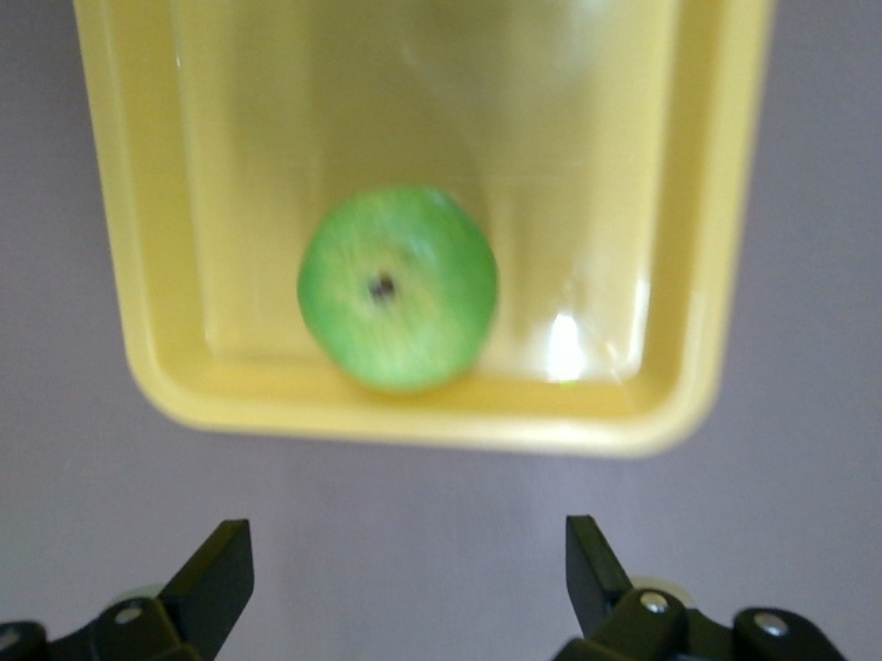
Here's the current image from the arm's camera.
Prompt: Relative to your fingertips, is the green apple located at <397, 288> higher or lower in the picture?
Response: higher

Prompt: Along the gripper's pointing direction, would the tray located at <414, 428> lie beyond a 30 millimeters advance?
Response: yes

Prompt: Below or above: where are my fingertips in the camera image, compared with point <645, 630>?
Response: above

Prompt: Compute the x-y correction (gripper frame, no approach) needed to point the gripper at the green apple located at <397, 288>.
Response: 0.5 centimeters to the left, then 7.2 centimeters up

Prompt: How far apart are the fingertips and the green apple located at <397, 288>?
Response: 7.7 centimeters

